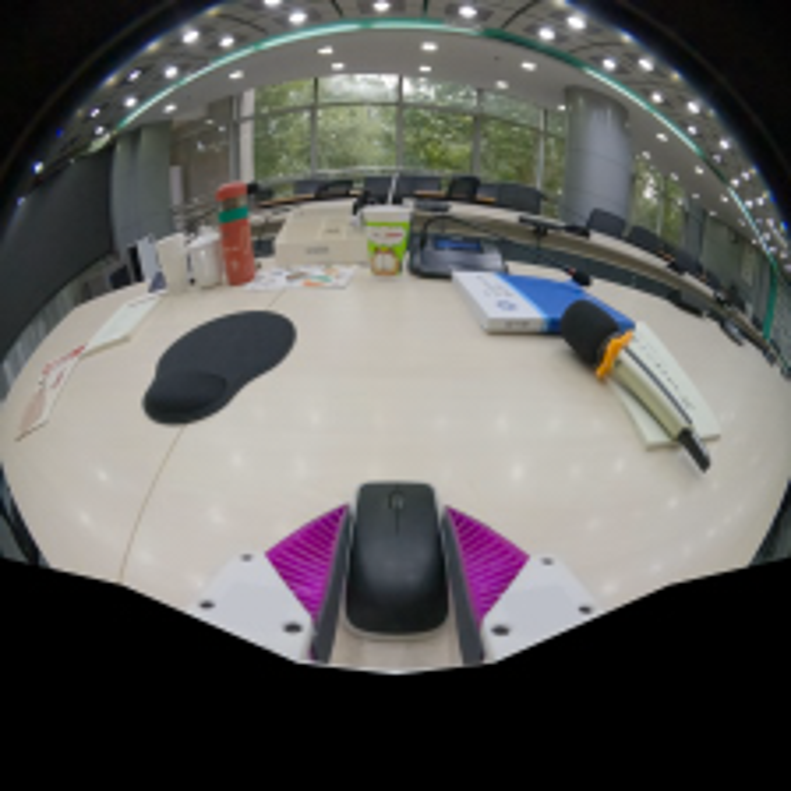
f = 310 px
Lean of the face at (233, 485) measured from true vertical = 90°
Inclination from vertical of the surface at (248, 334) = 90°
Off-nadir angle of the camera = 49°
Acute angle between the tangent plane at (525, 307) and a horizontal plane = 3°
